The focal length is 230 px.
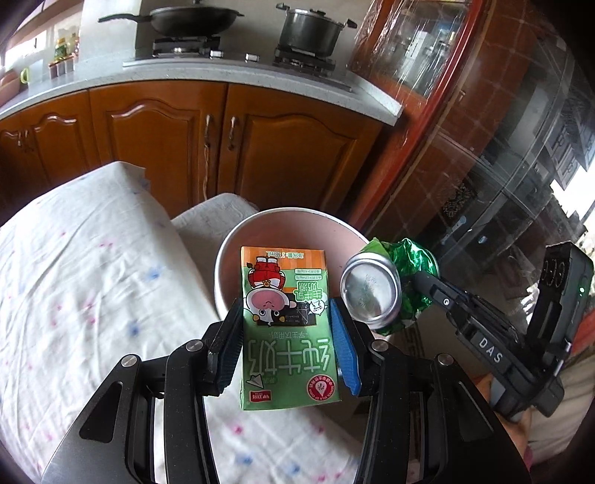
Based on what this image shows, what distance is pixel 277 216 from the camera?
279 mm

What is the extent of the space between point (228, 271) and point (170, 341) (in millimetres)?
90

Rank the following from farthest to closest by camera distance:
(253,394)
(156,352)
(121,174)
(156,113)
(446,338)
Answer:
(446,338)
(156,113)
(121,174)
(156,352)
(253,394)

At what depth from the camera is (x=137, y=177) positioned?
12.94 inches

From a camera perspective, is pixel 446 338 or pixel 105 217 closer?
pixel 105 217

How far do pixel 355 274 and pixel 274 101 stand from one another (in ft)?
1.751

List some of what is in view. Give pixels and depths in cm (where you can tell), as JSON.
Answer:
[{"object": "white patterned cloth", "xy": [74, 283]}, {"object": "glass door", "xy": [502, 149]}, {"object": "can", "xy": [375, 290], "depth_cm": 14.4}, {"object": "wok", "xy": [193, 18]}, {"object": "green milk carton", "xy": [286, 327], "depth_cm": 10.3}, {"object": "pink waste bin", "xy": [286, 226], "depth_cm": 29.7}]

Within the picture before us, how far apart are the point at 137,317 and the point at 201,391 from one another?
157 mm

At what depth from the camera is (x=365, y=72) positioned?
0.751m

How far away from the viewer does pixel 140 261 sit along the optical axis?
8.07 inches

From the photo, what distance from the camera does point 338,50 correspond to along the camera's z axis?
772mm

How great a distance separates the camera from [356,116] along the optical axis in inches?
21.45

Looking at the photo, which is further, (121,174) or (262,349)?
(121,174)

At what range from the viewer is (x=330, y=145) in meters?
0.625

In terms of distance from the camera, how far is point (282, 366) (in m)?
0.094

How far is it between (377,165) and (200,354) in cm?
77.8

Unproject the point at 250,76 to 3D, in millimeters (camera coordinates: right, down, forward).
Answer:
(-87, -401, 439)

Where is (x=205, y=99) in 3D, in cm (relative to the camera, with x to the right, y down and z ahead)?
(-20.9, -37.4, 48.3)
